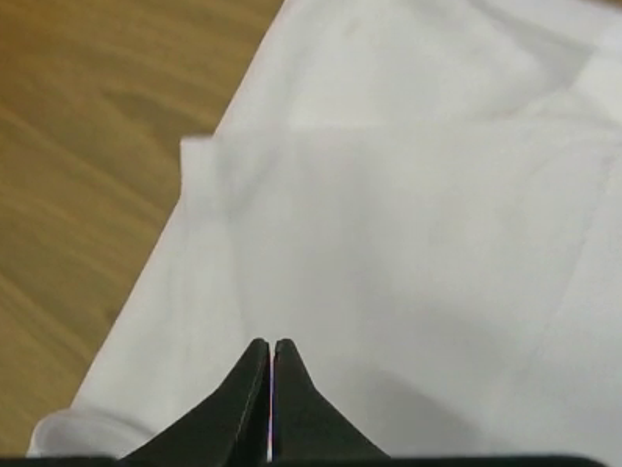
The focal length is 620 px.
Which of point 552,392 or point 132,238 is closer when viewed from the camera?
point 552,392

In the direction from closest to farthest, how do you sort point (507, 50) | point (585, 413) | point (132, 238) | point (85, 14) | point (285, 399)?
1. point (285, 399)
2. point (585, 413)
3. point (507, 50)
4. point (132, 238)
5. point (85, 14)

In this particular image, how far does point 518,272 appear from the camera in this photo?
186 mm

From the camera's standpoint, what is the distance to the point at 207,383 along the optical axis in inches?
8.17

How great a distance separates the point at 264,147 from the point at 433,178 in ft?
0.198

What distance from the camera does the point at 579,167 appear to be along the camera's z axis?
0.186 metres

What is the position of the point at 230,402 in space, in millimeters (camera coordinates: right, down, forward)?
(-14, 28, 102)

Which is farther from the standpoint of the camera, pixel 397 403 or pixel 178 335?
pixel 178 335

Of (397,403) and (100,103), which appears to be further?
(100,103)

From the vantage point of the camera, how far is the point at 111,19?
251 mm

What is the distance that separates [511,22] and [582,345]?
10.3 centimetres

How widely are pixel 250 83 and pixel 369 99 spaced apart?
0.045 m

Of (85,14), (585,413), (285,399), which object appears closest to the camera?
(285,399)

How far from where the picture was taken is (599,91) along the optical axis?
0.188m

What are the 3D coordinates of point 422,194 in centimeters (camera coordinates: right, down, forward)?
(3.6, -1.2, 19.8)

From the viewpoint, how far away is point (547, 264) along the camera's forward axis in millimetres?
183

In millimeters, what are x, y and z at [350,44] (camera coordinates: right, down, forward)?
(14, -65, 216)

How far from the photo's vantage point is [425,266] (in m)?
0.194

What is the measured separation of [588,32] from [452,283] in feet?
0.287

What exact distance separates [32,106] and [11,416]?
126 mm

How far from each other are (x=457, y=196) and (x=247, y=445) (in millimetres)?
129

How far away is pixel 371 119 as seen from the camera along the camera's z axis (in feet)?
0.685

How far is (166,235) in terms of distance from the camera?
8.85 inches
